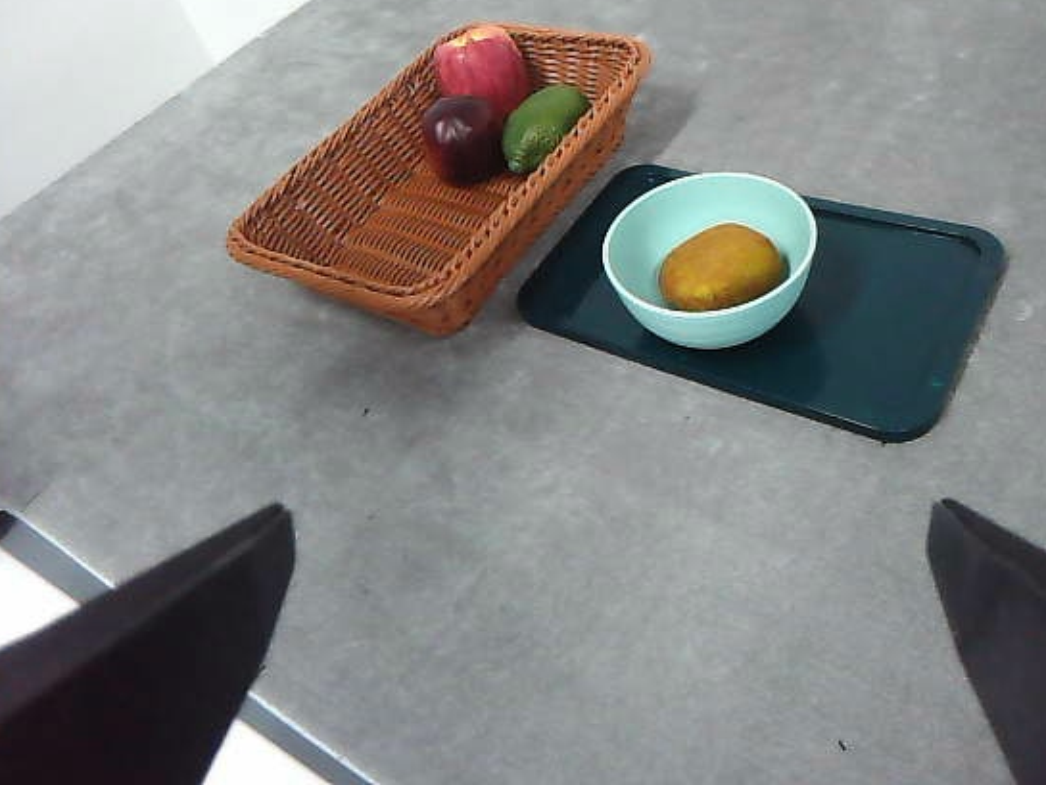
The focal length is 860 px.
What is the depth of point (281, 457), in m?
0.514
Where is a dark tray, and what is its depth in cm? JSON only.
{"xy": [903, 325], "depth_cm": 48.7}
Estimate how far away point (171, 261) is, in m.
0.673
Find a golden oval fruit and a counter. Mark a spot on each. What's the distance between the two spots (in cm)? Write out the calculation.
Golden oval fruit: pixel (720, 267), depth ≈ 48.7 cm
Counter: pixel (557, 498), depth ≈ 45.6 cm
Offset in the image plane ≈ 15.3 cm
Depth offset = 48.7 − 45.6 = 3.1 cm
Total distance = √(offset in the image plane² + depth offset²) = √(15.3² + 3.1²) = 15.6 cm
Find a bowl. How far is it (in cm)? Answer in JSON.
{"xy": [643, 277], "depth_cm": 51.3}
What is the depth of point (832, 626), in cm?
38.3
